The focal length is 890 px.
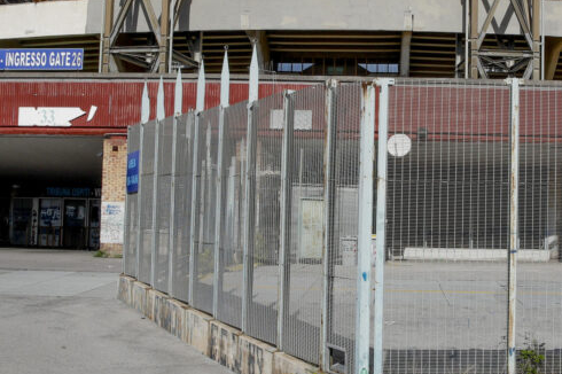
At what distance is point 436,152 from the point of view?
6.65 metres

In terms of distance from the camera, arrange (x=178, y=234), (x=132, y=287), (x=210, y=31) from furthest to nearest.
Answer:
(x=210, y=31), (x=132, y=287), (x=178, y=234)

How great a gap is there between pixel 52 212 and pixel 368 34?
15.4 meters

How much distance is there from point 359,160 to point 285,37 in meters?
30.7

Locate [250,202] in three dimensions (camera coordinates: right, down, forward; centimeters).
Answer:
(-29, 15, 894)

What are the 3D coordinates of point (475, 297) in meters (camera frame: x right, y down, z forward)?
(1.54, 0.88, 6.93)

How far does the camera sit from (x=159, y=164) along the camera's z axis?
13.7 m

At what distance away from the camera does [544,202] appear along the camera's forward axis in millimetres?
6615

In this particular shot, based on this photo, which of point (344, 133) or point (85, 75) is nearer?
point (344, 133)

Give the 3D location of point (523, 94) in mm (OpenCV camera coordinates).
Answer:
(1929, -733, 6876)

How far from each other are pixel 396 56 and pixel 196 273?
27.9m

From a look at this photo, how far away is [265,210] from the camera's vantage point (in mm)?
8615

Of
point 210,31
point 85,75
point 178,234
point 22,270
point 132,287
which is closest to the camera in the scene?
point 178,234

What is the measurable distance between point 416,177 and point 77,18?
3335cm

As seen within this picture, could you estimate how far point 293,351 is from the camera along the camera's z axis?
7.98 m

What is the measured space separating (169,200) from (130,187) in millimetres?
3451

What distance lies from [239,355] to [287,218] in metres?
1.81

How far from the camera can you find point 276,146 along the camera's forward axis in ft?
27.4

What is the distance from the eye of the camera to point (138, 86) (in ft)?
91.9

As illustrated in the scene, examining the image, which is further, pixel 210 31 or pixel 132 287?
pixel 210 31

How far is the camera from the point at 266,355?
8309 mm

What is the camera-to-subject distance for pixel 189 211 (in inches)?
450

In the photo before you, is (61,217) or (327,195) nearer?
(327,195)
